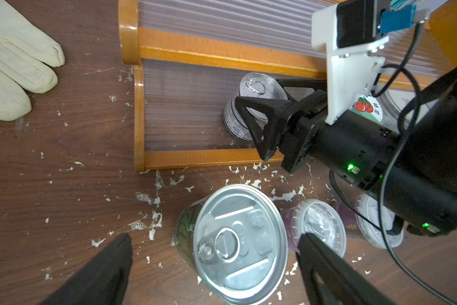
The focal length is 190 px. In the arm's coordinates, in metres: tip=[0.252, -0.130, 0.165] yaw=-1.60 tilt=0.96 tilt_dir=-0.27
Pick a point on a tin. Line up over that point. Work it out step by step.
Tin: pixel (230, 233)
Where the gripper would land: (196, 240)
Gap right in the picture ≈ 0.026 m
Gap up in the picture ≈ 0.004 m
Picture right, in the arm's axes = (cos(yaw), sin(yaw)) = (cos(-1.60), sin(-1.60)) = (-0.029, -1.000)
Picture up, in the arm's axes = (-sin(yaw), cos(yaw)) = (1.000, -0.029)
Move = gap right × picture right + gap up × picture up = 0.026 × (-0.029, -1.000) + 0.004 × (1.000, -0.029) = (0.003, -0.026) m
Target = tip + move = (0.252, -0.130) + (0.003, -0.026) = (0.255, -0.156) m
Length of the move = √(0.003² + (-0.026)²) = 0.026 m
Lined up before the move (within 0.02 m)? 0.026 ≥ 0.02, so no
